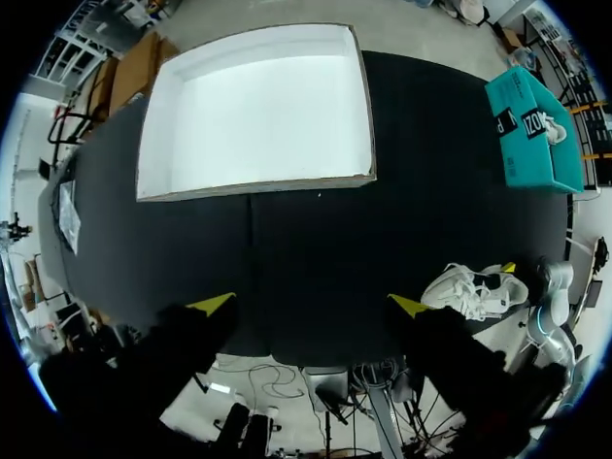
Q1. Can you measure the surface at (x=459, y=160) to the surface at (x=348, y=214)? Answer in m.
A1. About 0.267m

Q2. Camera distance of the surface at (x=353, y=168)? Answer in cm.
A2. About 32.8cm

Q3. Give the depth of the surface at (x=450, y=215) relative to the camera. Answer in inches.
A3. About 12.9in

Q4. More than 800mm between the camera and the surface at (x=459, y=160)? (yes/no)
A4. No

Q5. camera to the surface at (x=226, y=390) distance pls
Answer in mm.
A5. About 1332mm

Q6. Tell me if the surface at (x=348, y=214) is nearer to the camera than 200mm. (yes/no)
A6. No

